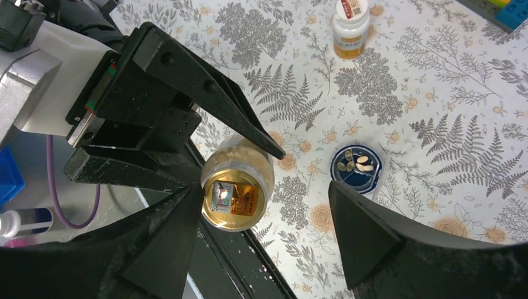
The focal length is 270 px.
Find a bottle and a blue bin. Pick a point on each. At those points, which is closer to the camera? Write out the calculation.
Bottle: pixel (350, 22), depth ≈ 34.2 cm
Blue bin: pixel (12, 180), depth ≈ 56.8 cm
Compare the depths: 34.2 < 56.8
Closer to the camera: bottle
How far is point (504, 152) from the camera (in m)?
0.369
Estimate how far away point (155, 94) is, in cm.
17.3
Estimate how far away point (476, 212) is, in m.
0.368
